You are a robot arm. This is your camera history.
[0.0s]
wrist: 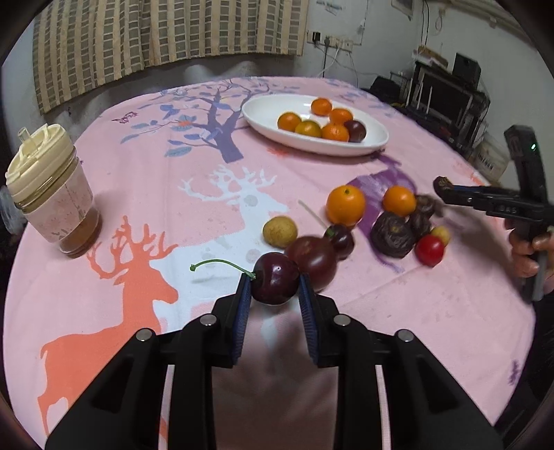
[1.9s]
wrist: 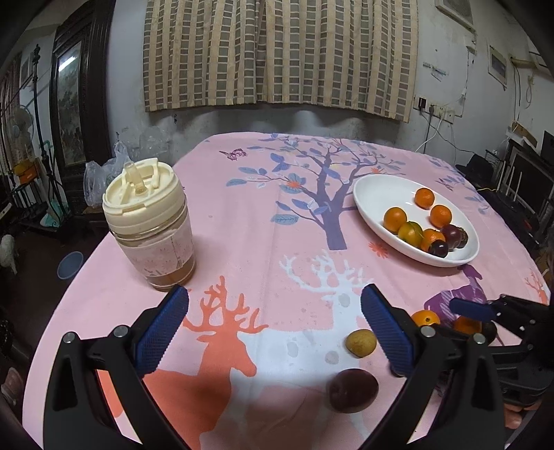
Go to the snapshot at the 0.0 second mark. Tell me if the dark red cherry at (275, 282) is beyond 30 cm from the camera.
no
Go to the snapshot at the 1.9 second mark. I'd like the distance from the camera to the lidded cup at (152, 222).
About 15.0 cm.
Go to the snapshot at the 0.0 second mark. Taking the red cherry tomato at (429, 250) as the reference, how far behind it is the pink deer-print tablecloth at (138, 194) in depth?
Looks like 4.4 cm.
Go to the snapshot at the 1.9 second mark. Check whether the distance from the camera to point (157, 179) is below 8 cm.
no
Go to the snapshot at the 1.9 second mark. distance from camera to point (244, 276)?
Its depth is about 22.7 cm.
